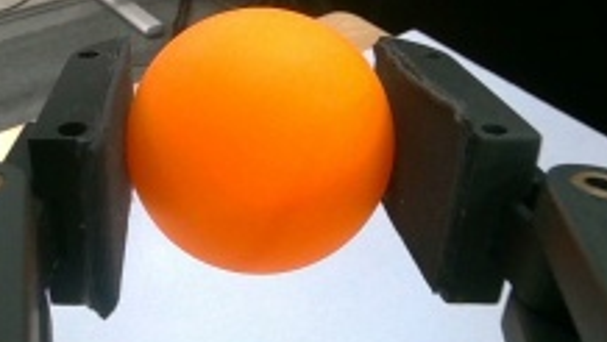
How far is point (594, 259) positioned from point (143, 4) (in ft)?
7.039

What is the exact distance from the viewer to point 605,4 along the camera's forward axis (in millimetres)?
1287

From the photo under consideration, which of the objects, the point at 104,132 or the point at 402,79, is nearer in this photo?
the point at 104,132

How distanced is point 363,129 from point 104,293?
48mm

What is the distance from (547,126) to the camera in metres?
0.630

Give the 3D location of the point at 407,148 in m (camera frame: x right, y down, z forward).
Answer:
(0.017, -0.004, 0.104)

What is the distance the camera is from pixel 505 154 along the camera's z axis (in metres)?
0.086

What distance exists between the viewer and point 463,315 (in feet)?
1.404

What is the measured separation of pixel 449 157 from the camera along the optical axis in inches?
3.56

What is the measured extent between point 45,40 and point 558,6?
4.522ft

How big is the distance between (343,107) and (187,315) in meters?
0.302

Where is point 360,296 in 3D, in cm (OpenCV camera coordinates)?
(3.6, 8.3, 41.8)

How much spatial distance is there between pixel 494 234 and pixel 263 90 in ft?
0.131

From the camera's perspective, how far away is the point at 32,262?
62 millimetres

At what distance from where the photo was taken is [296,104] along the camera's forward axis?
0.315ft

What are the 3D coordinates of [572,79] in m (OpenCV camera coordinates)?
(0.571, -0.201, 1.388)

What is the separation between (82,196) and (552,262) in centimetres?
6.0

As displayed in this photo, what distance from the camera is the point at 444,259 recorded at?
9.4cm

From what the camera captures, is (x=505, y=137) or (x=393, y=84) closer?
(x=505, y=137)

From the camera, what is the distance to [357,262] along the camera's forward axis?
1.444ft
